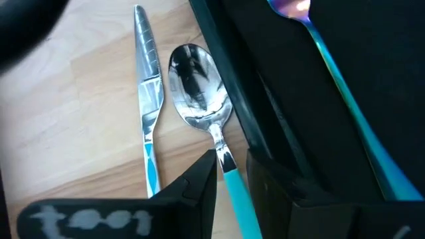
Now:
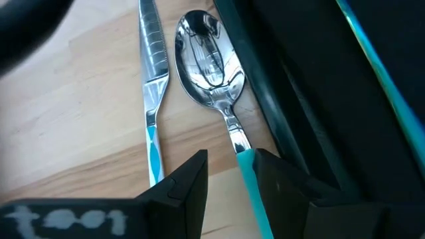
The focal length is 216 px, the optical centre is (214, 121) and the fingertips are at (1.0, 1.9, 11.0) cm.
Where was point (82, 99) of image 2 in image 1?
[85, 116]
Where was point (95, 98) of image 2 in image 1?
[97, 115]
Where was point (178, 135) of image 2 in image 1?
[173, 150]
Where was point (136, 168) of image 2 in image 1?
[135, 180]
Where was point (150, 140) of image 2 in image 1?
[147, 155]
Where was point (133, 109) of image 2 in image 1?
[131, 126]
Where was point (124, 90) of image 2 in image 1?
[123, 109]
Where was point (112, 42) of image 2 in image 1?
[111, 63]
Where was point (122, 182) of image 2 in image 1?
[123, 192]
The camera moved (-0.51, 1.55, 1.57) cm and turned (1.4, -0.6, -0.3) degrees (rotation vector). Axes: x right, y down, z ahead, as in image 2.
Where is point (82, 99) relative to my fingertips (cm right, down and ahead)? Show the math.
Match in image 1: (85, 116)
Lens distortion: small
Without the rotation = (85, 116) rotated by (-1.4, 0.6, 0.3) degrees = (88, 121)
Parallax in y = 121 - 99 = 22 px
Pixels from centre = 121 - 121 = 0 px
Depth = (focal length × move down - pixels from centre × move ahead) / parallax = (216 × 1.55 - 0 × 1.57) / 22 = (334.8 - 0) / 22 = 334.8 / 22 = 15.2 cm
Right of the camera = (x - centre x) × depth / focal length = (82 - 214) × 15.2 / 216 = -9.3 cm
Down from the camera = (y - centre y) × depth / focal length = (99 - 121) × 15.2 / 216 = -1.5 cm
From the fingertips = (right, down, depth) - fingertips = (-9.3, -1.5, 15.2) - (1.0, 1.9, 11.0) = (-10.3, -3.4, 4.2) cm
Between the fingers? no
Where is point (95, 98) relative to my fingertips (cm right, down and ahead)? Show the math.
Match in image 1: (97, 115)
Lens distortion: small
Without the rotation = (97, 115) rotated by (-1.4, 0.6, 0.3) degrees = (100, 120)
Parallax in y = 120 - 98 = 22 px
Pixels from centre = 120 - 121 = -1 px
Depth = (focal length × move down - pixels from centre × move ahead) / parallax = (216 × 1.55 - (-1) × 1.57) / 22 = (334.8 - (-1.57)) / 22 = 336.37 / 22 = 15.3 cm
Right of the camera = (x - centre x) × depth / focal length = (95 - 214) × 15.3 / 216 = -8.4 cm
Down from the camera = (y - centre y) × depth / focal length = (98 - 121) × 15.3 / 216 = -1.6 cm
From the fingertips = (right, down, depth) - fingertips = (-8.4, -1.6, 15.3) - (1.0, 1.9, 11.0) = (-9.4, -3.5, 4.3) cm
Between the fingers? no
